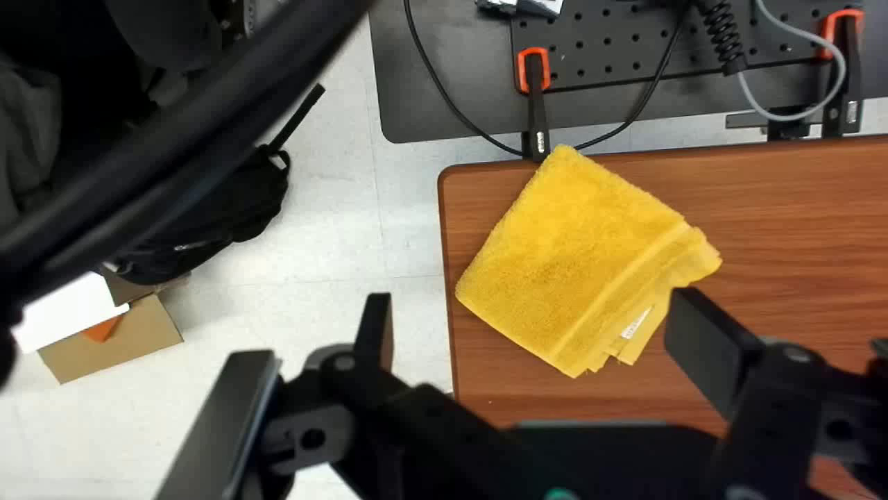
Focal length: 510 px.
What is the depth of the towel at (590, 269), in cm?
45.6
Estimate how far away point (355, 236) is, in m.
1.414
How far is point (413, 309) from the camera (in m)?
1.431
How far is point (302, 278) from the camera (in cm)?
146.0
